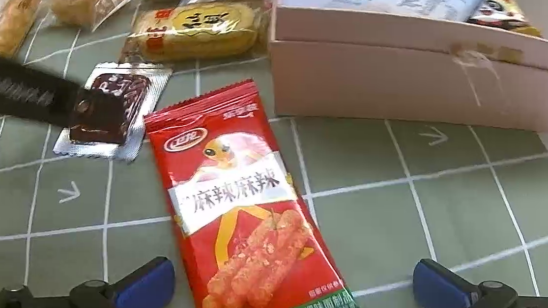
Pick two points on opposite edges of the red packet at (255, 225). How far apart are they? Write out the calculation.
Physical size ≈ 5.7 cm
Edges: (181, 254), (306, 207)
Size in the image = √((306 − 181)² + (254 − 207)²) = 134 px
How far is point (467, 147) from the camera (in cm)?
18.5
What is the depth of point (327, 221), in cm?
16.5
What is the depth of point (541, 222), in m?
0.16
